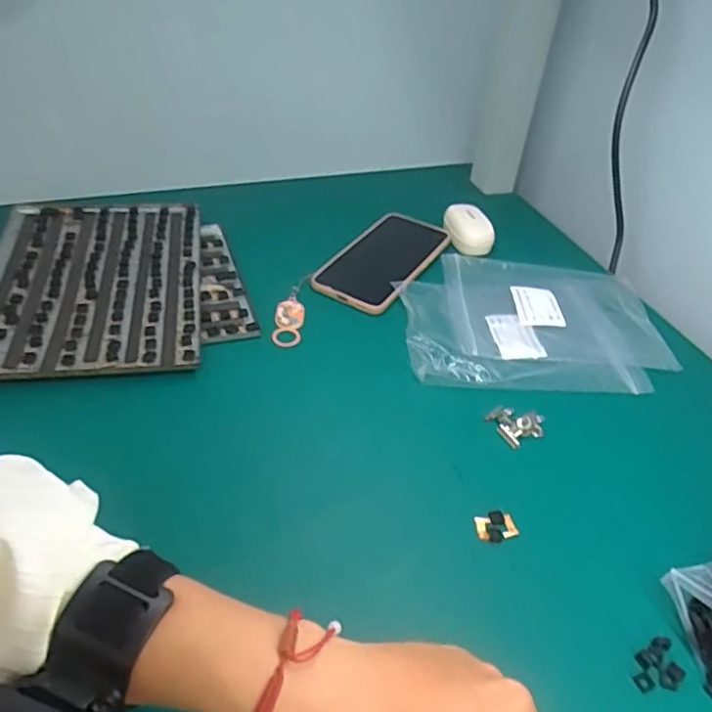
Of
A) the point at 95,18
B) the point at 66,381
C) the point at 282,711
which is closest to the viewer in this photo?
the point at 282,711

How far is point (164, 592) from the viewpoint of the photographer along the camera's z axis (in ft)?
0.851

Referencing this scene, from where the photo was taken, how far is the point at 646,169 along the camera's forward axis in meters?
0.671

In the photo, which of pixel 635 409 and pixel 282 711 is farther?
pixel 635 409

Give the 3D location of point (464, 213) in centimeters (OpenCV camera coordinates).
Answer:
(11.1, -14.7, 65.4)

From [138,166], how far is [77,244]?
0.136 meters

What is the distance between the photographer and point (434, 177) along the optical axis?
2.586ft

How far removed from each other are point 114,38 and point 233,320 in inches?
8.62

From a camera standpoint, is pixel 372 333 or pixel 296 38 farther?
pixel 296 38

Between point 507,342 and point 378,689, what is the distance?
0.359 meters

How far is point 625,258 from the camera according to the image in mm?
666

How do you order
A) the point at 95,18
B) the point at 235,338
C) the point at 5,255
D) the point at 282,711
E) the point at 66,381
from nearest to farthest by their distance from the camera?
the point at 282,711
the point at 95,18
the point at 66,381
the point at 235,338
the point at 5,255

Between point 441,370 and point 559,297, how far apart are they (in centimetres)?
16.8

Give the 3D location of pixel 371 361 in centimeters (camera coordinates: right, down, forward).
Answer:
(1.2, 0.4, 52.2)

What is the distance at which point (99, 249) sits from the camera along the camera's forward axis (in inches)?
22.79

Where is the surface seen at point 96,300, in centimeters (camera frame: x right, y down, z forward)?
(-21.4, -4.6, 52.4)

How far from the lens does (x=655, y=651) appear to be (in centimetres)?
35.3

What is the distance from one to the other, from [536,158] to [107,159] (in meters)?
0.494

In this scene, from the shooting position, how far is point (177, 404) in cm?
48.1

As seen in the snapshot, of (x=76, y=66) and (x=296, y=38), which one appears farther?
(x=296, y=38)

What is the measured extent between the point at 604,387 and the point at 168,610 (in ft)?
1.263

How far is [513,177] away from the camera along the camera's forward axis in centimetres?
78.2

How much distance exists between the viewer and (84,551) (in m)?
0.263
